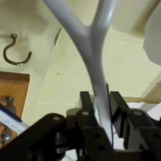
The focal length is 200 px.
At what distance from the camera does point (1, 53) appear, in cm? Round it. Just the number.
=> 22
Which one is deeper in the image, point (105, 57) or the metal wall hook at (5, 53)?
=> point (105, 57)
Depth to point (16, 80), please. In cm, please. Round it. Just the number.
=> 24
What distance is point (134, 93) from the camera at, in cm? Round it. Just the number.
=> 38
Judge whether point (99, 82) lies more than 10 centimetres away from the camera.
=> yes
